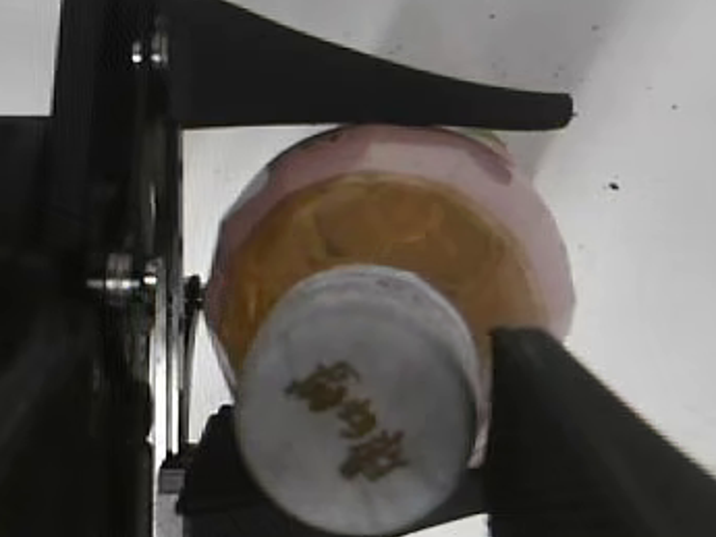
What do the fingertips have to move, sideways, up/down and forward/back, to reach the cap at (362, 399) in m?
Right: 0.008 m, then up: 0.004 m, then back: 0.004 m.
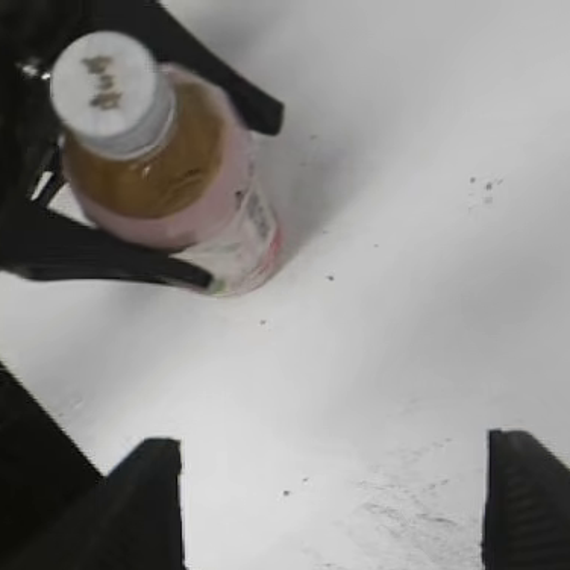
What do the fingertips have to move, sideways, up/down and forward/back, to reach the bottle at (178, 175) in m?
Left: 0.046 m, then up: 0.023 m, then forward: 0.131 m.
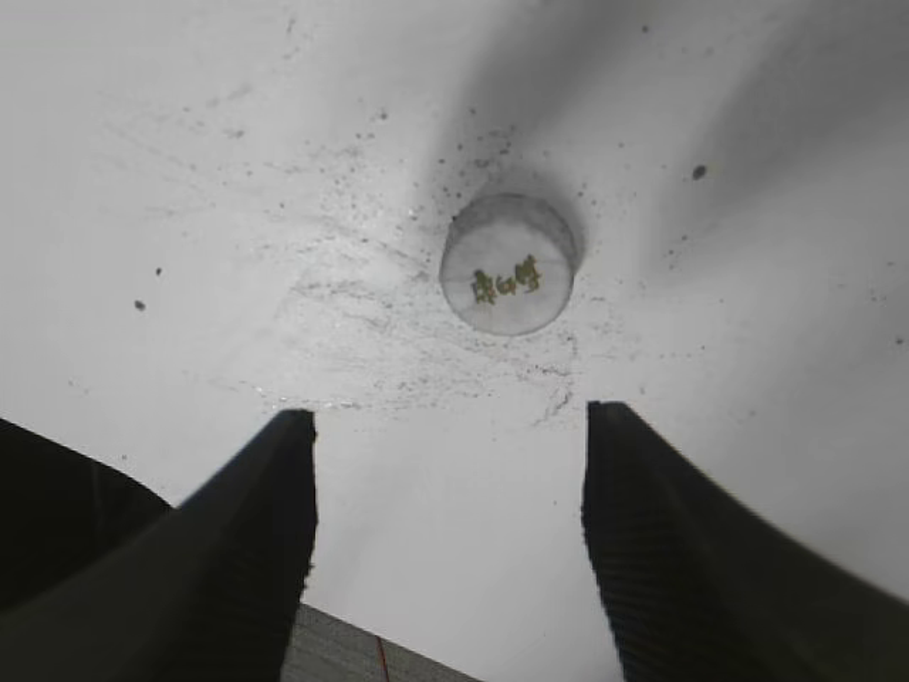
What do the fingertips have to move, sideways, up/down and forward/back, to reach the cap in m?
Right: 0.012 m, then up: 0.023 m, then forward: 0.036 m.
